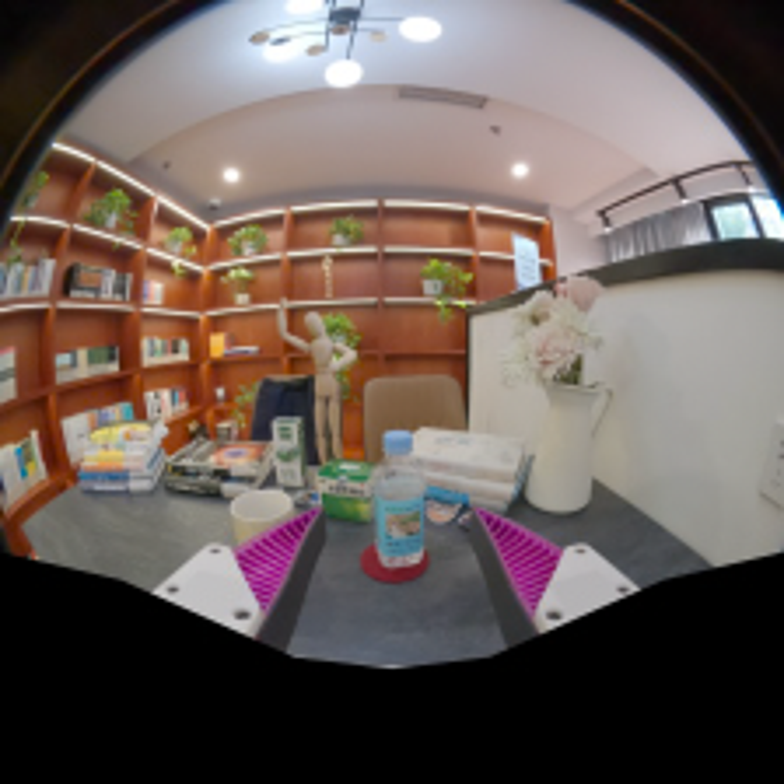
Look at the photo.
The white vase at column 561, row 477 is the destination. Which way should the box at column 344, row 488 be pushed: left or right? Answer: right
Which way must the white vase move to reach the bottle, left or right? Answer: left
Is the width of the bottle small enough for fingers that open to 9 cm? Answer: yes
